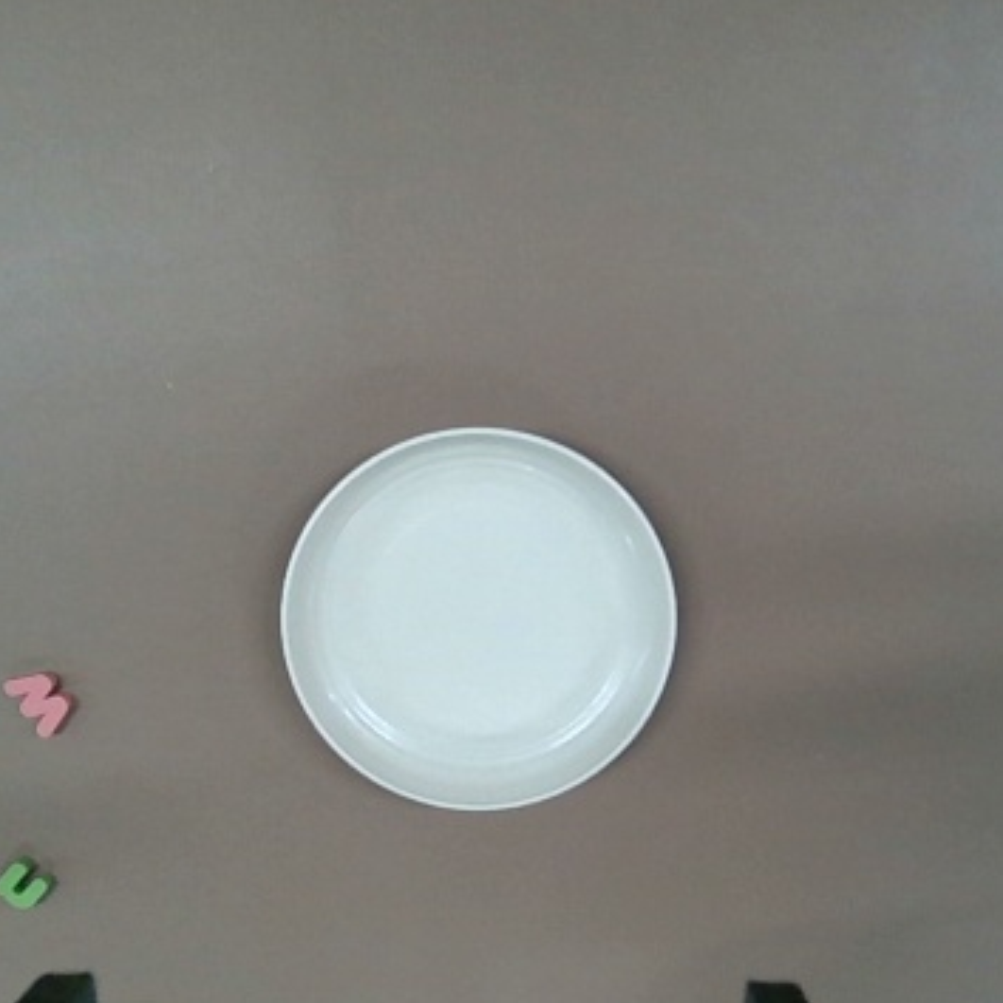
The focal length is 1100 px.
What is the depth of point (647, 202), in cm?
52.9
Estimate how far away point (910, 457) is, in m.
0.56
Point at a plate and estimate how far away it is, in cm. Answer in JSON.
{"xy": [480, 604], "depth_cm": 57.1}
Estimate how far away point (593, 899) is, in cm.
61.4
